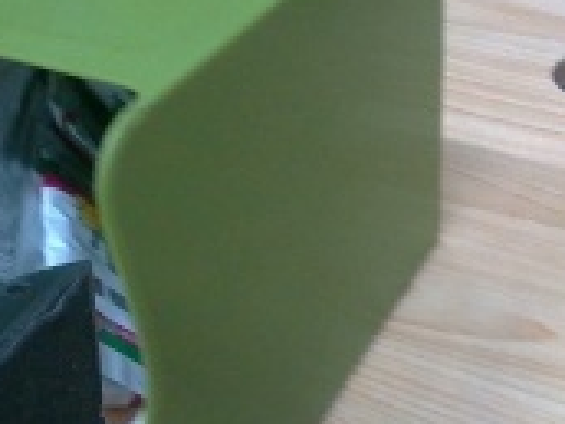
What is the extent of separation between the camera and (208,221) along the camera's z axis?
0.447ft

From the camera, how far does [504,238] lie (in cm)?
26.4

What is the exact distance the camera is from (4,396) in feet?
0.228

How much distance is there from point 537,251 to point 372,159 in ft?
0.315

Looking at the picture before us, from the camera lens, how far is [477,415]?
208mm

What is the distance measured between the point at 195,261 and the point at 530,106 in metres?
0.240

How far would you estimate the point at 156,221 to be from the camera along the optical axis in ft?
0.403

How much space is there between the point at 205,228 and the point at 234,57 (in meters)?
0.032

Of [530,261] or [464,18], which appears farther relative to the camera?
[464,18]

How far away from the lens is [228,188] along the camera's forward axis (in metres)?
0.139

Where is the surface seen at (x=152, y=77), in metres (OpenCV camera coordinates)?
(-0.021, -0.022, 0.120)

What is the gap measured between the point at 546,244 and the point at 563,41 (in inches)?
6.17

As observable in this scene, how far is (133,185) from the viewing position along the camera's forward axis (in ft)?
0.380

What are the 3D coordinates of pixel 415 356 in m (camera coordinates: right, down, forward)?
(0.043, 0.047, 0.228)

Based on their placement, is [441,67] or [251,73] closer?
[251,73]

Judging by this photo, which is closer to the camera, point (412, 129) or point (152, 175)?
point (152, 175)

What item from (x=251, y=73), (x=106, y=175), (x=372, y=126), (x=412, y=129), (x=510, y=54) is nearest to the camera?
(x=106, y=175)

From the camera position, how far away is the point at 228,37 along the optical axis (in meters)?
0.129

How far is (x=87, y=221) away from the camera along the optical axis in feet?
0.623

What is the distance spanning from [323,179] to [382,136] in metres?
0.033

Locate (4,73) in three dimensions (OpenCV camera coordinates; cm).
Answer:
(-9.1, -4.5, 24.1)

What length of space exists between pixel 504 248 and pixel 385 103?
0.315 feet

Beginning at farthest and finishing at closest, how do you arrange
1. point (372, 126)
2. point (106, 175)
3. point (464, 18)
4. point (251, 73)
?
1. point (464, 18)
2. point (372, 126)
3. point (251, 73)
4. point (106, 175)
